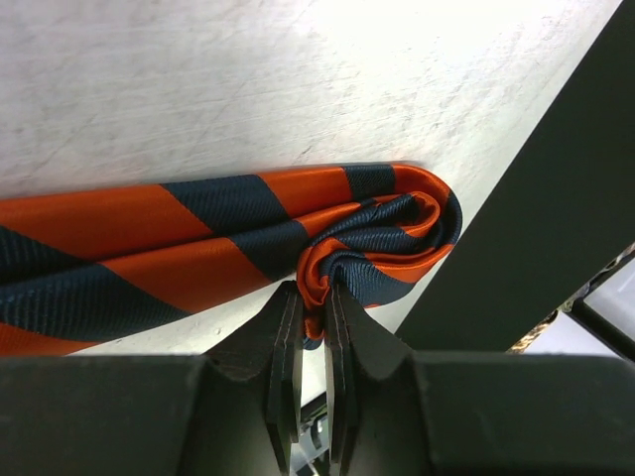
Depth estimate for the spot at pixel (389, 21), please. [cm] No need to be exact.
10
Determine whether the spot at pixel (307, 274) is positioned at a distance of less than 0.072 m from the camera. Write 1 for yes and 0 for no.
0
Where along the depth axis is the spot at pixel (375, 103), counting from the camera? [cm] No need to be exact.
12
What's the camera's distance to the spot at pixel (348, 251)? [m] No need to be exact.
0.14
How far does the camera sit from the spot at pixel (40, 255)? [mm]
75
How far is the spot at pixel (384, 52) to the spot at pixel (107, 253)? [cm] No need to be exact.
9
